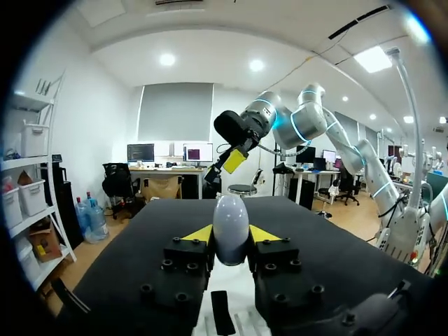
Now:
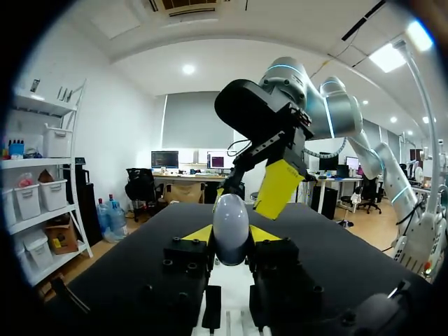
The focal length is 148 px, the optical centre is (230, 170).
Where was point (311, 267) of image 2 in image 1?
[304, 260]
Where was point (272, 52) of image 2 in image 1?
[255, 45]
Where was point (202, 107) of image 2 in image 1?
[181, 99]
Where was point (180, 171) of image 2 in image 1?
[156, 165]
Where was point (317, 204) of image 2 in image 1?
[294, 195]
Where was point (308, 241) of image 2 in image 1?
[296, 235]
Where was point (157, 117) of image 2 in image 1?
[133, 108]
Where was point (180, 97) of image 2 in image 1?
[158, 88]
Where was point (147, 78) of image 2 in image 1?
[125, 69]
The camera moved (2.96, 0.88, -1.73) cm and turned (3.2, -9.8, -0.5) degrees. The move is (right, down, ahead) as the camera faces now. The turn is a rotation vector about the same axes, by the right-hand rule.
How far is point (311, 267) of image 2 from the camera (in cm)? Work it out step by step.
In image 1: (304, 260)
Lens distortion: too large to triangulate
Depth by eye ≈ 21.9 cm
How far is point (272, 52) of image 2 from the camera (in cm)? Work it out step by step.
In image 1: (255, 45)
Lens distortion: too large to triangulate
Depth by eye ≈ 144.5 cm
